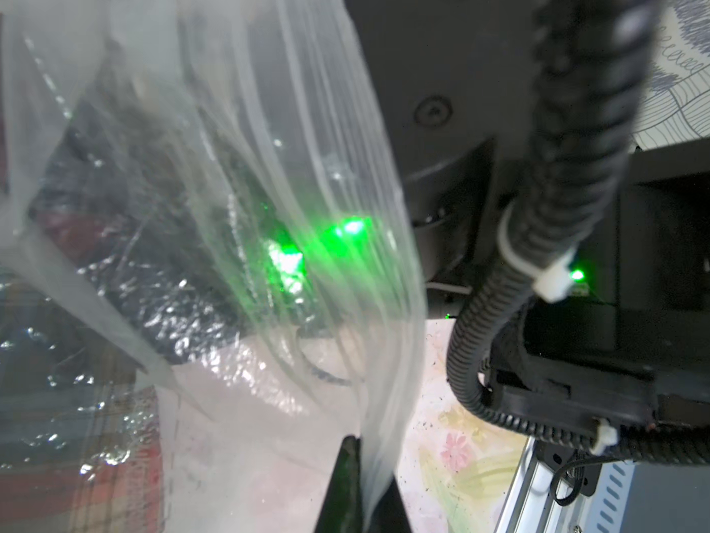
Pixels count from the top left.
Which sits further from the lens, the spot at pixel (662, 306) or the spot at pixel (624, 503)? the spot at pixel (624, 503)
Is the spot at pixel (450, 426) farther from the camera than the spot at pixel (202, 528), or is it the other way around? the spot at pixel (450, 426)
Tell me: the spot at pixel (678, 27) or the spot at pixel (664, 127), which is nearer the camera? the spot at pixel (678, 27)
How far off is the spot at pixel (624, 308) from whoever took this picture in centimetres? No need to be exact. 9 cm
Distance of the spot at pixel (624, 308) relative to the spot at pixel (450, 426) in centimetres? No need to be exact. 24 cm
